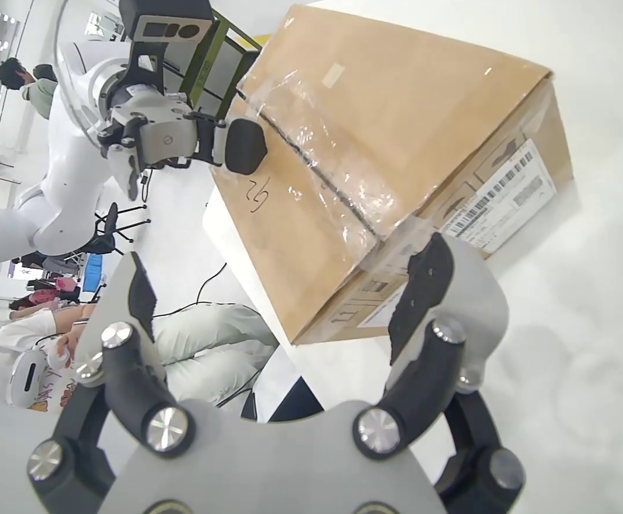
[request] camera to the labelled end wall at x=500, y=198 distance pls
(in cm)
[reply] Approx. 20cm.
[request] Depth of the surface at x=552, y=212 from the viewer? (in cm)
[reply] Approx. 25cm.
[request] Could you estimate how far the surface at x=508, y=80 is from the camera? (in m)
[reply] Approx. 0.14m.
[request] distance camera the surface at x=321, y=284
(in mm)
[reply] Approx. 215mm.
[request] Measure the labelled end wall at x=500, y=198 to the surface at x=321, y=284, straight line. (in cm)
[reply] Approx. 14cm.
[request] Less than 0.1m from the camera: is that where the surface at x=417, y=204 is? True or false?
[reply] False.
